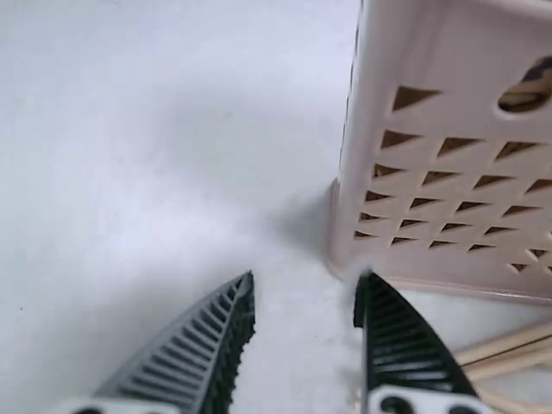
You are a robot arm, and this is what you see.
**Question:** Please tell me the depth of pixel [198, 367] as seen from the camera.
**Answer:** I'd say 9 centimeters.

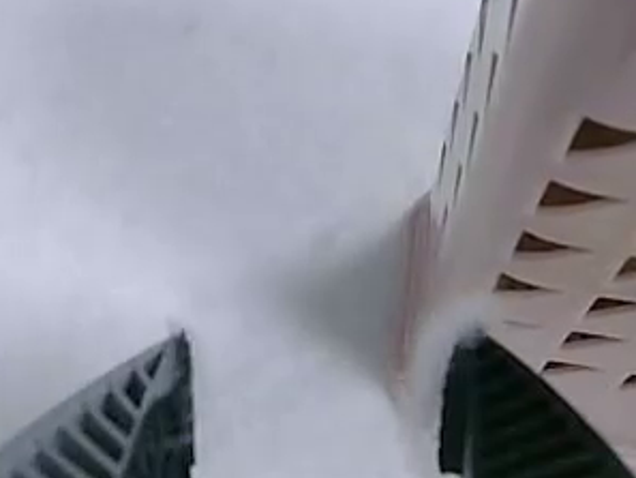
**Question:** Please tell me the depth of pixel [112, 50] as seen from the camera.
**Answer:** I'd say 29 centimeters.

